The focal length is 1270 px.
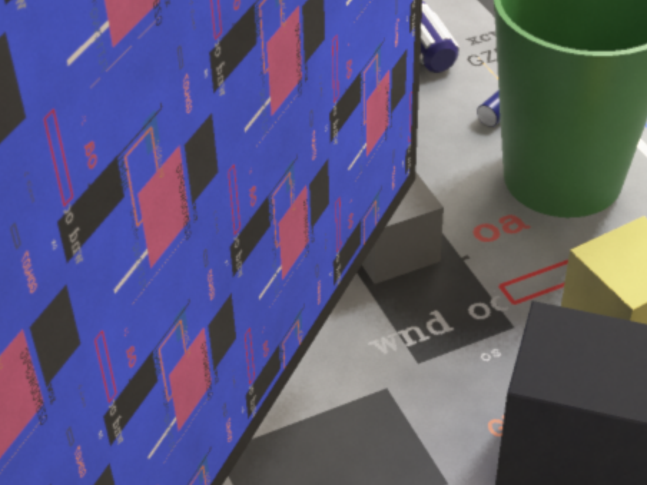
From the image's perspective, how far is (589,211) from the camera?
0.66 meters

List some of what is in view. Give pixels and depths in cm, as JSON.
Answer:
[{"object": "cube", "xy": [636, 278], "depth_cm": 56.7}, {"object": "cup", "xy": [571, 93], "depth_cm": 59.3}, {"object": "box", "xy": [633, 424], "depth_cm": 48.0}]

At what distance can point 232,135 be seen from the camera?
371mm

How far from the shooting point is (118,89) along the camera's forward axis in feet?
1.00

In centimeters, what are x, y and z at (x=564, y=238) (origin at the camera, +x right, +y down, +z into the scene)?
(12.4, -0.2, 65.1)

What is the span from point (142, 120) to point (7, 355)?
0.222ft

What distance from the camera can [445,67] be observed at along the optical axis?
74.8cm

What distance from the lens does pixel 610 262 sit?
575mm

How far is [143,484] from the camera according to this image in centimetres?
38.4

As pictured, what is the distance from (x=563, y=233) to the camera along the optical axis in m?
0.65

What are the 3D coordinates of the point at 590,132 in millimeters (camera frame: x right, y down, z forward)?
(129, -53, 612)

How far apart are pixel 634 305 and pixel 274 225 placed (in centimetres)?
20.7

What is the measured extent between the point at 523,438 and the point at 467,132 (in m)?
0.25

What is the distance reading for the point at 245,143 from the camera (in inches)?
14.99
